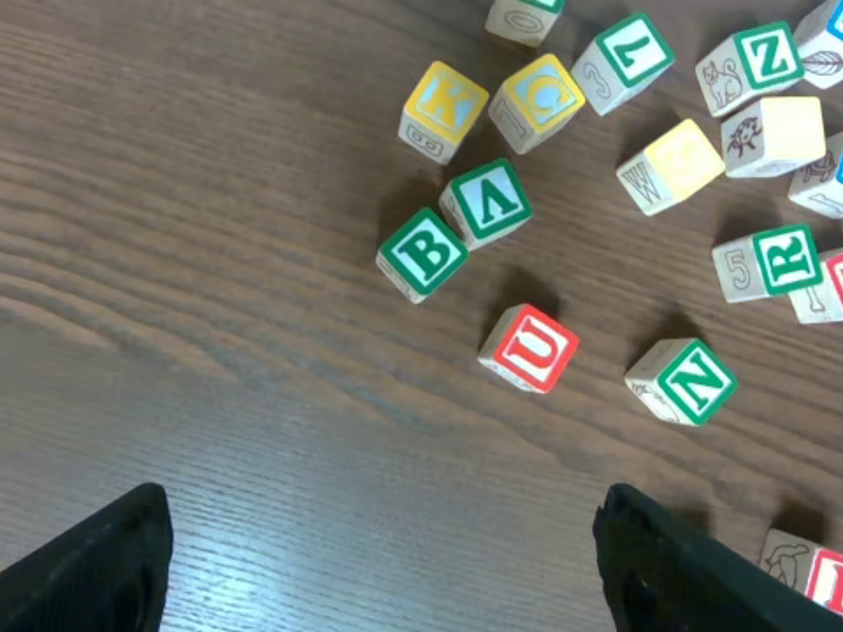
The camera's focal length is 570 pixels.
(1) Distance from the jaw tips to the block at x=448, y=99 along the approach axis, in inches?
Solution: 8.1 inches
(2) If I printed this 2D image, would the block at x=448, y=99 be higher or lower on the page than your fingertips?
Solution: higher
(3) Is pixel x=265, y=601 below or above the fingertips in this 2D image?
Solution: below
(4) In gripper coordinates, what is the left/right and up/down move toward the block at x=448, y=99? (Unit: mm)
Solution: 31 millimeters to the right / 47 millimeters up
